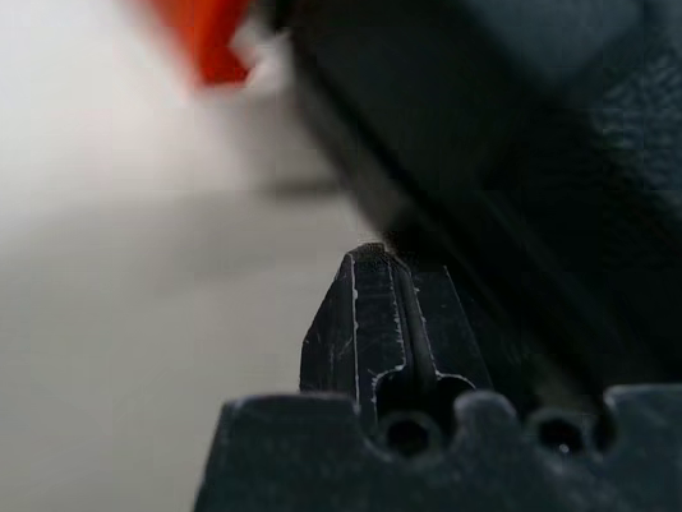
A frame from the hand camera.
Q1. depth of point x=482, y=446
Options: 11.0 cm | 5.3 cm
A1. 5.3 cm

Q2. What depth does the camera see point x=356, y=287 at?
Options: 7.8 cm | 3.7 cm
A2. 7.8 cm

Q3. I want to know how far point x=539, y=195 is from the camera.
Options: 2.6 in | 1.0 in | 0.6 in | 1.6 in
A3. 2.6 in

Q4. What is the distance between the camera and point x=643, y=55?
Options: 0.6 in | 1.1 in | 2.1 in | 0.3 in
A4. 2.1 in

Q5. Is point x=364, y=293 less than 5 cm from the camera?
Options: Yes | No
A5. No

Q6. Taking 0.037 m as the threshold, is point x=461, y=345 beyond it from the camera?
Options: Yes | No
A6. Yes

